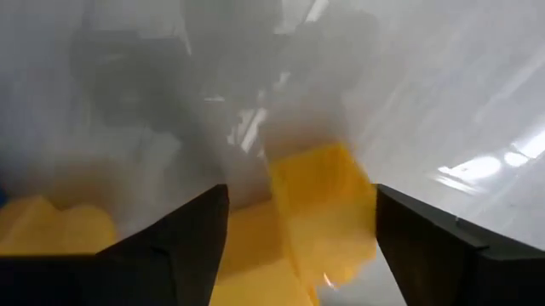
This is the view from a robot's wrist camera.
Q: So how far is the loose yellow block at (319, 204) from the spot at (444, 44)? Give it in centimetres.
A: Around 7.4cm.
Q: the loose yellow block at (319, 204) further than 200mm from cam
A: No.
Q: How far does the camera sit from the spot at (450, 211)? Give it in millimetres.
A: Around 159mm.
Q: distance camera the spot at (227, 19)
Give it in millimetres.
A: Around 83mm.
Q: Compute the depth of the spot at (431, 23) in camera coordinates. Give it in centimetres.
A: Around 9.4cm.
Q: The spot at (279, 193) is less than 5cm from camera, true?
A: No.
